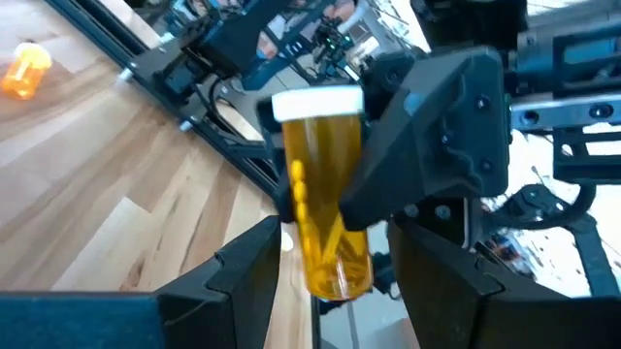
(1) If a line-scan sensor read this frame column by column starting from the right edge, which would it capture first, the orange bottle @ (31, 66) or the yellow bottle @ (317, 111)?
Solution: The yellow bottle.
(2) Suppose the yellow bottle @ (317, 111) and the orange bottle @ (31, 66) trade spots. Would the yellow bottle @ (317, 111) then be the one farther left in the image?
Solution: Yes.
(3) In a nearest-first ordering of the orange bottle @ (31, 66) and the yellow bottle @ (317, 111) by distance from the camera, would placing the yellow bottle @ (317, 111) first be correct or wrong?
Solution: Correct.
